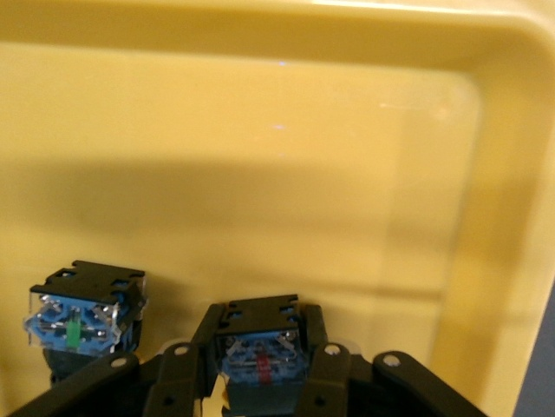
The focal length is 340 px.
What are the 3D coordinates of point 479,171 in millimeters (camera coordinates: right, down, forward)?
(82, -16, 137)

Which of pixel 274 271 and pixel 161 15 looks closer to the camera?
pixel 161 15

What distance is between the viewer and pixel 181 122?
0.448ft

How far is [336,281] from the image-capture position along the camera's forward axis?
15.5cm

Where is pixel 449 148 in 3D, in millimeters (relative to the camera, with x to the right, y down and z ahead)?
(70, -25, 137)

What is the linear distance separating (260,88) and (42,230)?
0.383 feet

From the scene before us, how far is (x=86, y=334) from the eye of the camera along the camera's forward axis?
0.132 meters

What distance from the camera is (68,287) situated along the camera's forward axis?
13.4cm

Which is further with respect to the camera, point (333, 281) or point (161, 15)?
point (333, 281)

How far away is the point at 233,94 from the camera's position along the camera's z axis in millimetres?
133

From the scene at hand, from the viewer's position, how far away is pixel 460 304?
0.150 meters

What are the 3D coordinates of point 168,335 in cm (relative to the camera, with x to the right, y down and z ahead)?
(-5.5, 6.2, 16.4)

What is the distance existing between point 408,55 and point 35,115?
149mm

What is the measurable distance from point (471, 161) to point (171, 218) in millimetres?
130

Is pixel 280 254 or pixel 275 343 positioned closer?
pixel 275 343

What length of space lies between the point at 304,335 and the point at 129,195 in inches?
3.75

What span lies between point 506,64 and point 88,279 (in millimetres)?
181

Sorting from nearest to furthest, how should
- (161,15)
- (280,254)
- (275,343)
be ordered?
(161,15) < (275,343) < (280,254)

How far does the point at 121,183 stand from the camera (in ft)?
0.473

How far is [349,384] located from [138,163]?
0.115m

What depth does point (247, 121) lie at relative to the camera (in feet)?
0.447

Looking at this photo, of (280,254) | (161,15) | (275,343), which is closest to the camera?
(161,15)

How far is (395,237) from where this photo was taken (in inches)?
5.84
